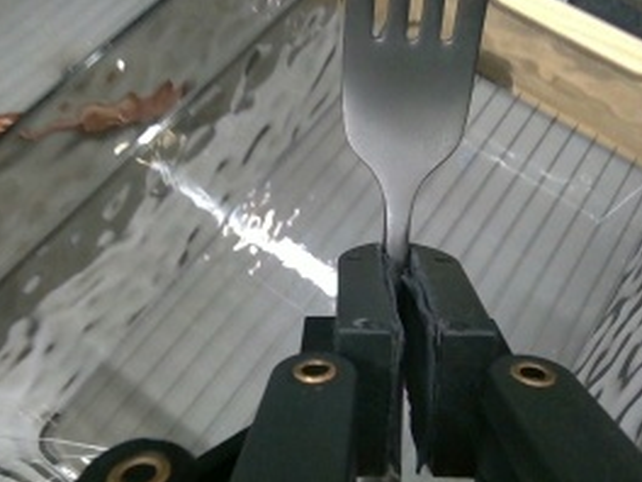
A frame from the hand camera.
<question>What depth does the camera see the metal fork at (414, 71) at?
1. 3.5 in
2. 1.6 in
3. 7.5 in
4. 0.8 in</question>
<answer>1</answer>
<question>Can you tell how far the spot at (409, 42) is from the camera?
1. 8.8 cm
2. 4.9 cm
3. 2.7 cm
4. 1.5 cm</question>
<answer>1</answer>
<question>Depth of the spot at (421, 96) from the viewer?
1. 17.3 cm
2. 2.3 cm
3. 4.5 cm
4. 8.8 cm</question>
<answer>4</answer>
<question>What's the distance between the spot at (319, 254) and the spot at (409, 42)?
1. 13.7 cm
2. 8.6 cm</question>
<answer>1</answer>
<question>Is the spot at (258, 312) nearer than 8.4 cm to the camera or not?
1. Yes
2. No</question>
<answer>2</answer>
